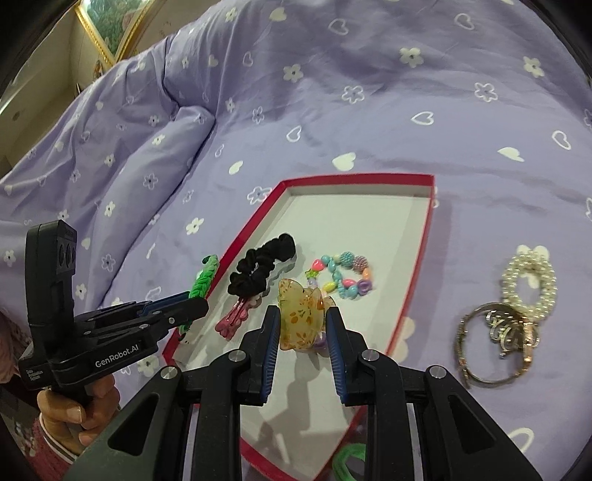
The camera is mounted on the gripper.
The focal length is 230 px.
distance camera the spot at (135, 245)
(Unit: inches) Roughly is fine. Approximately 19 inches.
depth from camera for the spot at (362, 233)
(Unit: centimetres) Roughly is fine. 23 centimetres from the camera.
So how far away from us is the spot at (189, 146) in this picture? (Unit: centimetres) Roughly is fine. Roughly 56 centimetres from the viewpoint.
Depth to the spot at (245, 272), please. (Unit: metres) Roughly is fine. Its depth is about 0.25 metres.
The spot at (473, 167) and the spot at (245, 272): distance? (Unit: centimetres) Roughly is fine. Approximately 29 centimetres.
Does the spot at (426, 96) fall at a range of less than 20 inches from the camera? yes
